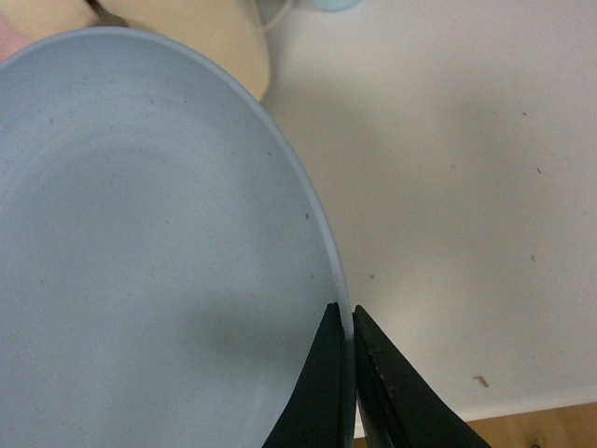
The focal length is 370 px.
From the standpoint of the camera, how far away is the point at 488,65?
0.918ft

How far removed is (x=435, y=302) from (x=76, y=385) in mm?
203

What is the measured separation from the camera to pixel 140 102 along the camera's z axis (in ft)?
0.463

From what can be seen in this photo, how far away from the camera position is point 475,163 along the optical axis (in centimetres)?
26.3

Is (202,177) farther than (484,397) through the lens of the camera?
No

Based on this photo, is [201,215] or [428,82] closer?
[201,215]

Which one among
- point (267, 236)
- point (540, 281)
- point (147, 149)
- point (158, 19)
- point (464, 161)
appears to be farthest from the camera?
point (464, 161)

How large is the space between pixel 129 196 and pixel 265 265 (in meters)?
0.066

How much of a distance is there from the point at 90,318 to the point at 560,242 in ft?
0.889

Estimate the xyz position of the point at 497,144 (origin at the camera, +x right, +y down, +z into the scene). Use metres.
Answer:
(0.142, -0.060, 0.263)

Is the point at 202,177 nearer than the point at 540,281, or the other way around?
the point at 202,177

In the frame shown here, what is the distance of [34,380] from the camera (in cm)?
15.4

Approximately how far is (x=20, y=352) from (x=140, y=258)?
7.4 centimetres

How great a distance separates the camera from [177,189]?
0.137 metres

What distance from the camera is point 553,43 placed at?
0.275m

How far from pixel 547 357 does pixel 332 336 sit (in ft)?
0.680

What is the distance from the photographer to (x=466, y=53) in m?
0.285

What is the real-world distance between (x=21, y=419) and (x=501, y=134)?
0.319 metres

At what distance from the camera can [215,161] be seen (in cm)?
13.0

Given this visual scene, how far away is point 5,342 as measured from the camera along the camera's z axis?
0.160m

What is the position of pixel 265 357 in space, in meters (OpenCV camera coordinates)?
(-0.011, 0.042, 0.120)

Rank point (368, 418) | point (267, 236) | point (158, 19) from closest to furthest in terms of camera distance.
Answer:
point (368, 418) → point (267, 236) → point (158, 19)

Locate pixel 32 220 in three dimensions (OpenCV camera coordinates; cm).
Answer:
(-11.9, -0.3, 16.4)
